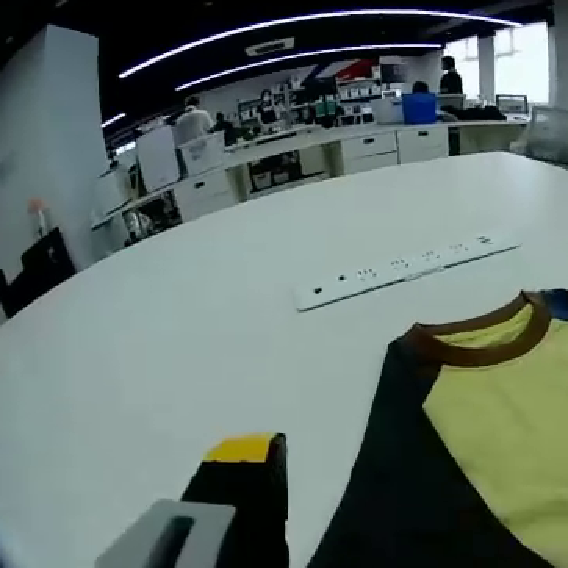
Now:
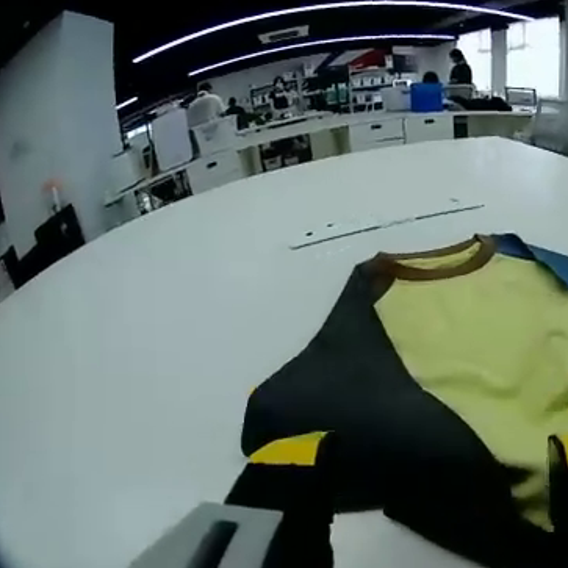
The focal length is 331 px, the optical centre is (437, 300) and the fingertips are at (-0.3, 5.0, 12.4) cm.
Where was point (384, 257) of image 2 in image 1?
[422, 330]
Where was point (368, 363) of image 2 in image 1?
[434, 498]
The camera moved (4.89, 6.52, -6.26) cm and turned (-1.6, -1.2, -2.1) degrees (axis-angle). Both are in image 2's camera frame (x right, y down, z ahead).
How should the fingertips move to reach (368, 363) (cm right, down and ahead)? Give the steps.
In image 1: (434, 498)
Lens distortion: too large to triangulate
Depth by eye ~ 22.3 cm
Right of the camera ~ -4.8 cm
Down from the camera ~ 4.4 cm
From the fingertips = (right, down, depth) - fingertips = (-4.8, 4.4, 22.3) - (-0.3, 5.0, 12.4) = (-4.5, -0.6, 9.9) cm
Between the fingers? no
